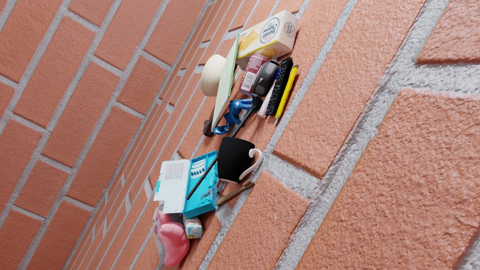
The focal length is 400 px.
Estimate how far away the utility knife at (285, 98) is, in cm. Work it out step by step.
Opposite edges: (296, 65), (275, 125)
Real size across the view ≈ 15.4 cm
Size in the image = sqrt((296 - 275)^2 + (125 - 65)^2) = 64 px
Depth = focal length * real size / size in the image = 400 * 15.4 / 64 = 96.2 cm
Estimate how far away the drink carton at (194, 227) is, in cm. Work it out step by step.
Opposite edges: (195, 216), (195, 238)
Real size across the view ≈ 6.0 cm
Size in the image = 238 - 216 = 22 px
Depth = focal length * real size / size in the image = 400 * 6.0 / 22 = 109.1 cm
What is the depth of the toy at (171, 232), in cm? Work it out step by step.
Opposite edges: (159, 205), (178, 264)
Real size across the view ≈ 17.6 cm
Size in the image = sqrt((178 - 159)^2 + (264 - 205)^2) = 62 px
Depth = focal length * real size / size in the image = 400 * 17.6 / 62 = 113.5 cm
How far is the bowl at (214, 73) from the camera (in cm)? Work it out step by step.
Opposite edges: (217, 54), (206, 96)
Real size across the view ≈ 15.2 cm
Size in the image = sqrt((217 - 206)^2 + (96 - 54)^2) = 43 px
Depth = focal length * real size / size in the image = 400 * 15.2 / 43 = 141.4 cm
